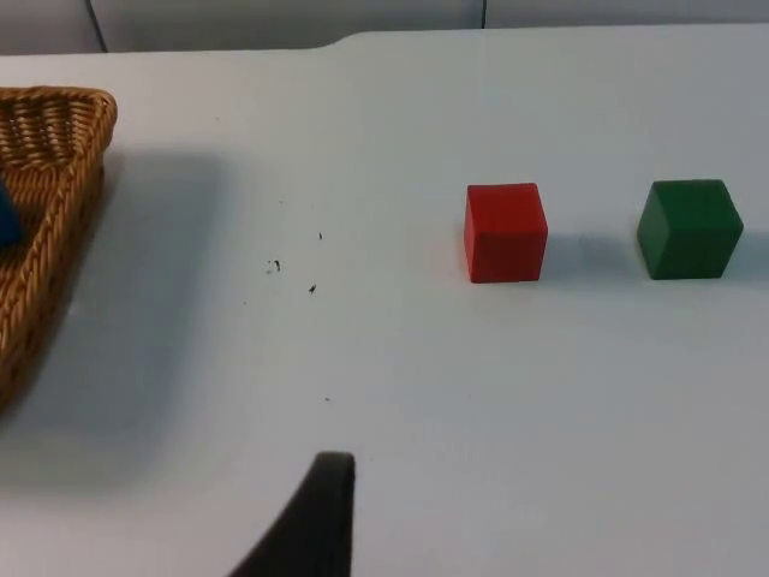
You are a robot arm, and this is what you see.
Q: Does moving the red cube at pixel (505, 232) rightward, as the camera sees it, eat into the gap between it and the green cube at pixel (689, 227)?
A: Yes
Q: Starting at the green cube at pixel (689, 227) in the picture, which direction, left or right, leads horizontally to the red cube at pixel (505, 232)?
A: Left
